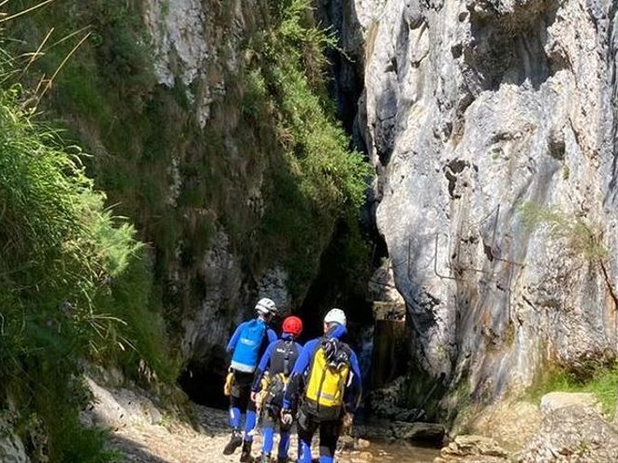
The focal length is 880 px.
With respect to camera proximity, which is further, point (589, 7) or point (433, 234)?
point (433, 234)

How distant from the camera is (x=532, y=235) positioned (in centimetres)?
1663

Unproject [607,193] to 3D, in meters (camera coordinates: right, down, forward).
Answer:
(4.87, -0.63, 14.15)

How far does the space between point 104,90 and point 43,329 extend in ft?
28.7

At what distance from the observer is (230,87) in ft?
58.6

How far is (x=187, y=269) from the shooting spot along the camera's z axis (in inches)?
632

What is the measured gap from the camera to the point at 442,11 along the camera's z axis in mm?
22641

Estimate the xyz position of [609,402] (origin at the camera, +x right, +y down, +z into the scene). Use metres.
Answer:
(4.39, 2.51, 12.68)

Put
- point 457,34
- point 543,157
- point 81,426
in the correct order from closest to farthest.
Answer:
point 81,426
point 543,157
point 457,34

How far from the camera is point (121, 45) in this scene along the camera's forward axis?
1373cm

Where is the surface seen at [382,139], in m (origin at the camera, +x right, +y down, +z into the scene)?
(2.31, -2.89, 27.47)

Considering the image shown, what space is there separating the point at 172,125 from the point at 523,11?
7.89 meters

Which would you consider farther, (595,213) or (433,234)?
(433,234)

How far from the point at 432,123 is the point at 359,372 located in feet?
56.1

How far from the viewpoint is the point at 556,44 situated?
17.0 meters

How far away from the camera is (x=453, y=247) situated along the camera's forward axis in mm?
21450

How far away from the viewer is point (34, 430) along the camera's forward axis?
4.91m

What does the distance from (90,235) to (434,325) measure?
56.2ft

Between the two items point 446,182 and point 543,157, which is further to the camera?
point 446,182

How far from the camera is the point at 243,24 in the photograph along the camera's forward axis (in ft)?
62.3

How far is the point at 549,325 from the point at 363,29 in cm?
1759

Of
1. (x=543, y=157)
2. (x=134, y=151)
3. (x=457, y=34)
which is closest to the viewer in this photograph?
(x=134, y=151)

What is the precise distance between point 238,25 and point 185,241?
5418mm
